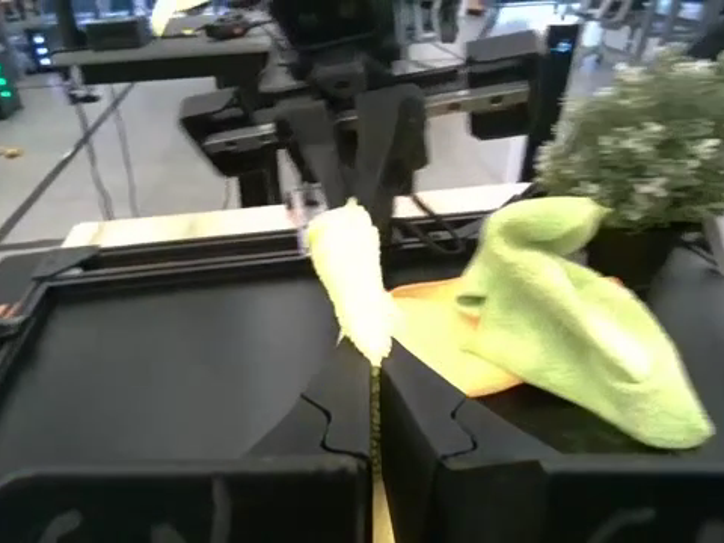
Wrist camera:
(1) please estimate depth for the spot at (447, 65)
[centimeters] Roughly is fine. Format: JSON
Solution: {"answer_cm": 24}
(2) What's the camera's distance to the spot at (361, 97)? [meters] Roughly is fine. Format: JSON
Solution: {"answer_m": 0.24}
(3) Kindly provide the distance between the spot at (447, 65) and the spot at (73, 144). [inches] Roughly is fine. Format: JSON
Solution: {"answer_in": 153}
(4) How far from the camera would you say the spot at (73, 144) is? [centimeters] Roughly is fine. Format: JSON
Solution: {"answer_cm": 339}
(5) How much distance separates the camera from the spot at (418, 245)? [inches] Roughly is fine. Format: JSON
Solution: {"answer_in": 22}
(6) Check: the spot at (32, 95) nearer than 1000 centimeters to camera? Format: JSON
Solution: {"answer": true}
